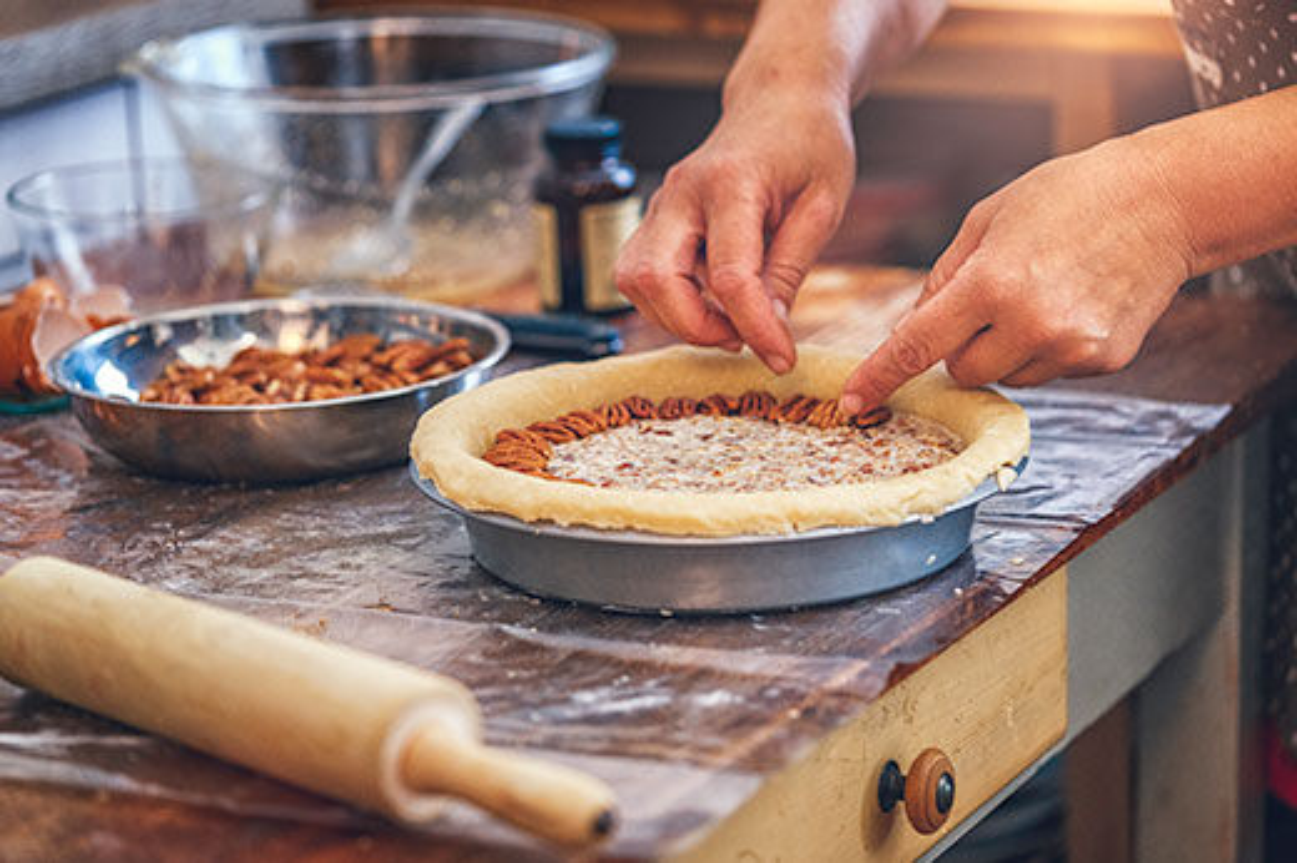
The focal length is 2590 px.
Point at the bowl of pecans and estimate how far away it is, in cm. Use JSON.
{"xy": [275, 382], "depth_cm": 120.7}
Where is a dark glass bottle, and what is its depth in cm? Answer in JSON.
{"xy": [584, 215], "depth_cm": 143.6}
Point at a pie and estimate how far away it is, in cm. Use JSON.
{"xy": [712, 447], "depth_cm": 109.1}
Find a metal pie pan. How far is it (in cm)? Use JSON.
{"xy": [714, 559], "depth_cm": 99.2}
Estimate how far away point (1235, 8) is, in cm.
118.8
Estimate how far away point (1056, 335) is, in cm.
104.8
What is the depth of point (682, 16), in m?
1.990
